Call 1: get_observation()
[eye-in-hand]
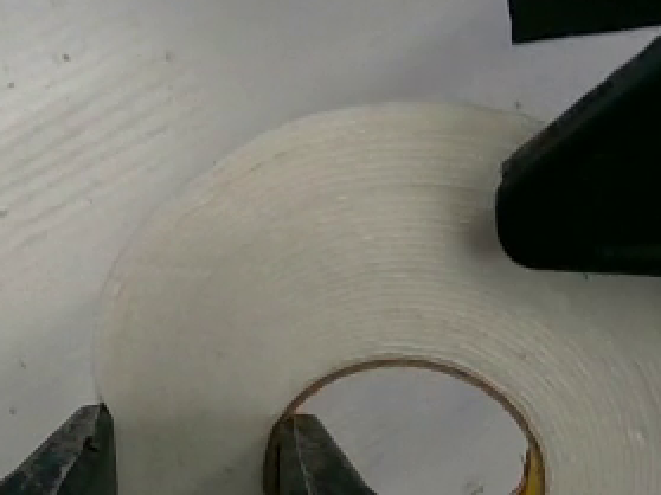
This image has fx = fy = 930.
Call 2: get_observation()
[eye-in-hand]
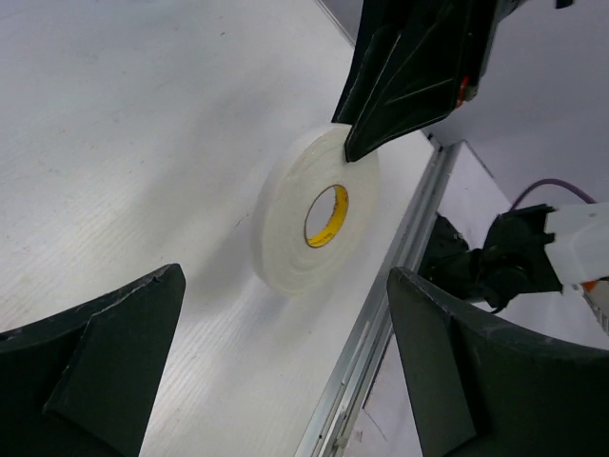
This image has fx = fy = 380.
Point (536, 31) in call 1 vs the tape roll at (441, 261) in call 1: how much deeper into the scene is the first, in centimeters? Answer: about 3.5 centimetres
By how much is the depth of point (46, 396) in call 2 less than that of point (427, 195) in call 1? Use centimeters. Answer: 6.0 centimetres
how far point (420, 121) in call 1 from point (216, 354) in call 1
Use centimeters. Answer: about 4.3 centimetres
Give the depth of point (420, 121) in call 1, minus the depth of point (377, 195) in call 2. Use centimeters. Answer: -13.2 centimetres
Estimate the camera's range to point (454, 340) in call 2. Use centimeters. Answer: about 8.6 centimetres
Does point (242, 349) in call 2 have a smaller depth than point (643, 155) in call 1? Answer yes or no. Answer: no
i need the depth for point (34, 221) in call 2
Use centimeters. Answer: about 24.3 centimetres
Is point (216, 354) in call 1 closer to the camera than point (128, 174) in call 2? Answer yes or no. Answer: yes
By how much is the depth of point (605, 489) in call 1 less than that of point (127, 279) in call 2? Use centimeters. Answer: 12.7 centimetres
